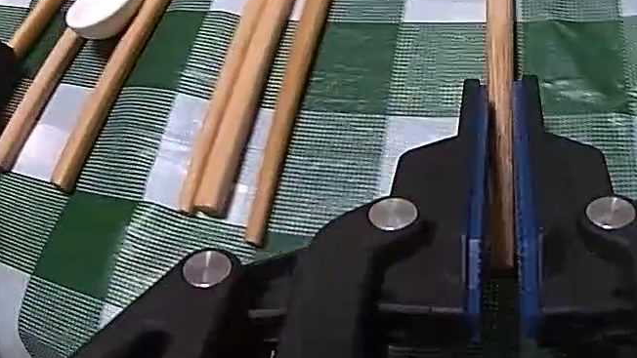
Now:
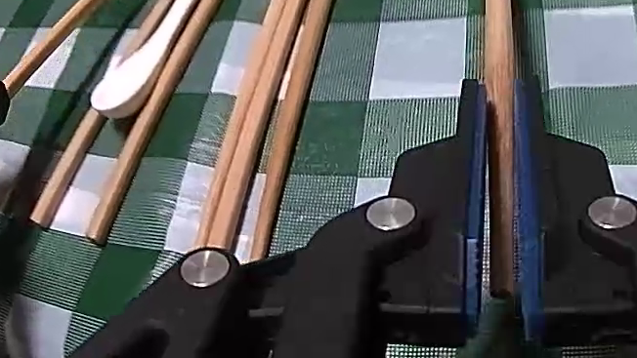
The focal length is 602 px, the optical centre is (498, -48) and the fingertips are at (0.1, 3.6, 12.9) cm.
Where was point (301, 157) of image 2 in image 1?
[317, 90]
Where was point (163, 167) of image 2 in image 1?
[148, 98]
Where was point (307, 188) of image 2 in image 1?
[324, 127]
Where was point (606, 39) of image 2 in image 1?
out of view
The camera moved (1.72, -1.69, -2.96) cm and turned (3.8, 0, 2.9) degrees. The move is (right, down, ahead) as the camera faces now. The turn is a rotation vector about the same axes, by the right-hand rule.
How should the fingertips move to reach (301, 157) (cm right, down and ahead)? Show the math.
In image 1: (317, 90)
Lens distortion: too large to triangulate
Estimated depth ≈ 16.9 cm
Right of the camera ≈ -6.0 cm
Down from the camera ≈ 6.3 cm
From the fingertips = (right, down, depth) − fingertips = (-6.0, 6.3, 16.9) − (0.1, 3.6, 12.9) = (-6.1, 2.7, 4.0) cm
Between the fingers? no
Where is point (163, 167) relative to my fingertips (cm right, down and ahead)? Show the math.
In image 1: (148, 98)
Lens distortion: too large to triangulate
Estimated depth ≈ 16.4 cm
Right of the camera ≈ -10.9 cm
Down from the camera ≈ 7.0 cm
From the fingertips = (right, down, depth) − fingertips = (-10.9, 7.0, 16.4) − (0.1, 3.6, 12.9) = (-11.0, 3.4, 3.5) cm
Between the fingers? no
